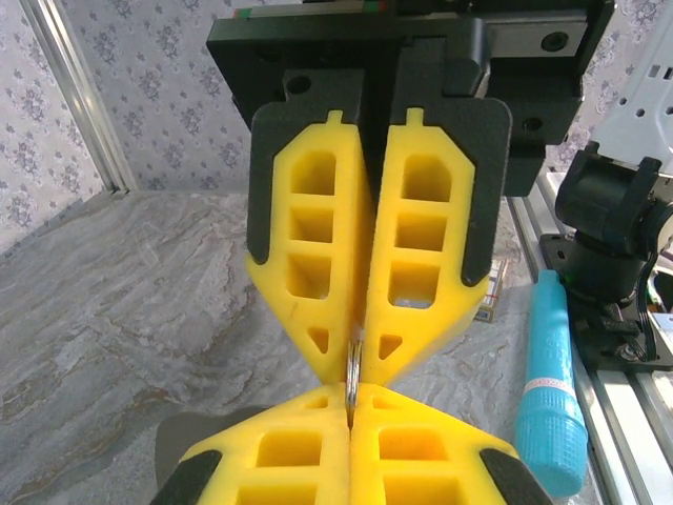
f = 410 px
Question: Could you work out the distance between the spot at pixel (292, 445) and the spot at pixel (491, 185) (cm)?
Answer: It comes to 6.5 cm.

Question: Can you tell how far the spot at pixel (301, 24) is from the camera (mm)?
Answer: Maybe 101 mm.

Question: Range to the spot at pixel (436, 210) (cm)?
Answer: 8.9 cm from the camera.

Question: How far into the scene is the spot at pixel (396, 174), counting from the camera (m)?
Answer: Roughly 0.091 m.

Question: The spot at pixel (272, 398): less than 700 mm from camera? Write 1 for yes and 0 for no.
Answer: 1

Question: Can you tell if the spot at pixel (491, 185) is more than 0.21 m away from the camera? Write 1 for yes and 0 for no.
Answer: 0

